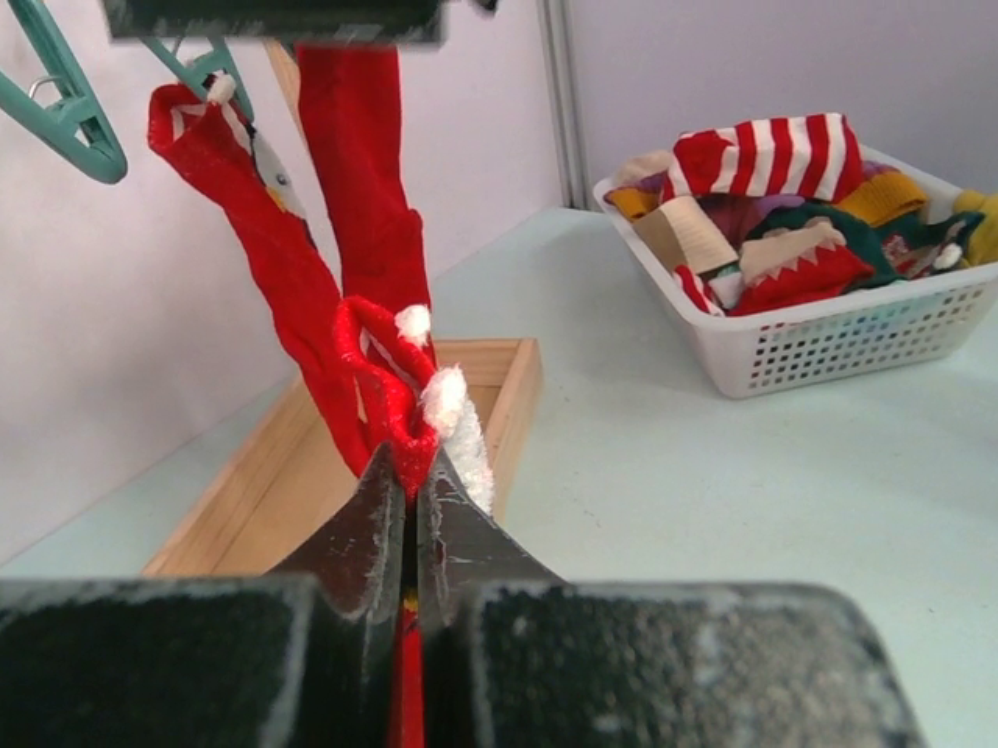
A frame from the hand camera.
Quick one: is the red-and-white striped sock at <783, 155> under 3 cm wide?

no

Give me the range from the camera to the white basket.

~50.9 cm

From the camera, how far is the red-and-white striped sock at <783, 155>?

~58.1 cm

